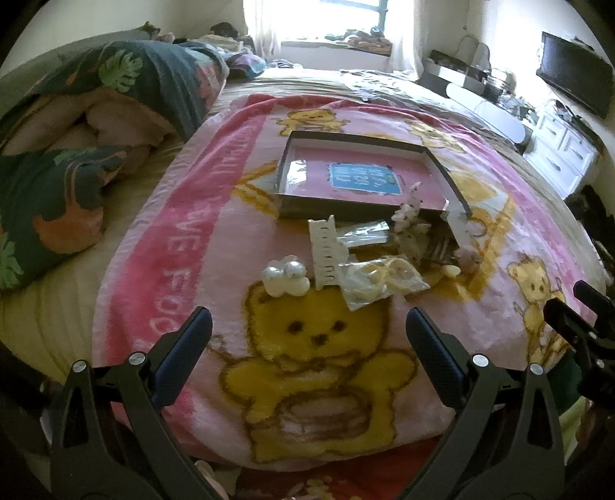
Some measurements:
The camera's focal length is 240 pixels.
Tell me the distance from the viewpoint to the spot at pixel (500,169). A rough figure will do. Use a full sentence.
From the lens, the spot at pixel (500,169) is about 52 centimetres away.
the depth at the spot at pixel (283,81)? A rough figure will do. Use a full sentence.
Judging by eye, the spot at pixel (283,81) is 101 centimetres from the camera.
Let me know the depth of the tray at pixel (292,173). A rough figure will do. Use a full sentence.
In this image, the depth of the tray at pixel (292,173) is roughly 40 centimetres.
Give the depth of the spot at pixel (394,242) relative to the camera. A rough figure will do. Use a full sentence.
Seen from the camera, the spot at pixel (394,242) lies at a depth of 27 centimetres.
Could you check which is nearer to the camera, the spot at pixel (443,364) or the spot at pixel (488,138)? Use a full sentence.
Comparing how far the spot at pixel (443,364) and the spot at pixel (488,138) are from the camera, the nearer is the spot at pixel (443,364).
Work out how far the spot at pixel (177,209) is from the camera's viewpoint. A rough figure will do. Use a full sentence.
The camera is separated from the spot at pixel (177,209) by 33 centimetres.
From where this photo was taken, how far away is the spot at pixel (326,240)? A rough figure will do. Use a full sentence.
From the lens, the spot at pixel (326,240) is about 24 centimetres away.
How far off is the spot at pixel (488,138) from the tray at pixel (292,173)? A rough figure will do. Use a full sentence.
The vector from the tray at pixel (292,173) to the spot at pixel (488,138) has a length of 97 centimetres.
